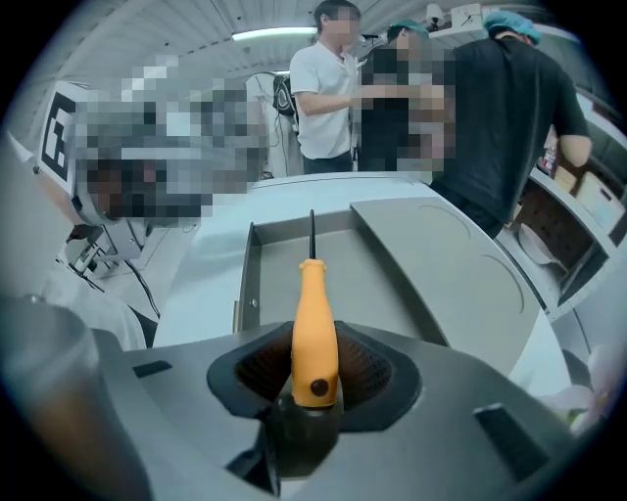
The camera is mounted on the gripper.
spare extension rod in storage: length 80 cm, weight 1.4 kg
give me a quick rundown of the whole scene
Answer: A gripper is at a light-colored work surface with a shallow gray tray, and a hand tool is in front of it. Three people stand behind the surface, two of them in teal head coverings, and there are shelves on the right. Parts of the image are pixelated, including a big area on the left.
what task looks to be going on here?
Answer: Picking up or placing a hand tool
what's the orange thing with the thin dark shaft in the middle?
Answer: It's a screwdriver with an orange handle.
Measured from the camera, is the point at column 272, row 237 farther than the screwdriver seen at column 314, row 329?
Answer: Yes.
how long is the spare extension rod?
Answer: 80 cm
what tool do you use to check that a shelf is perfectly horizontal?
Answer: A spirit level
